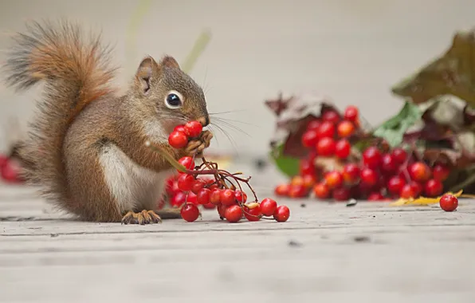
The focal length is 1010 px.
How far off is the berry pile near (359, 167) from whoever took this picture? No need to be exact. 59 centimeters.
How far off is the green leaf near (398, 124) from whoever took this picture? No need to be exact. 56 centimeters.
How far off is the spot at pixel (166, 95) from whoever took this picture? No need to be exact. 49 centimeters.
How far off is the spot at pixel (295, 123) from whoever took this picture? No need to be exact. 62 centimeters.
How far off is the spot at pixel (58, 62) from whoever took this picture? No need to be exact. 51 centimeters.
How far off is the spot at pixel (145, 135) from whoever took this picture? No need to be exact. 49 centimeters.
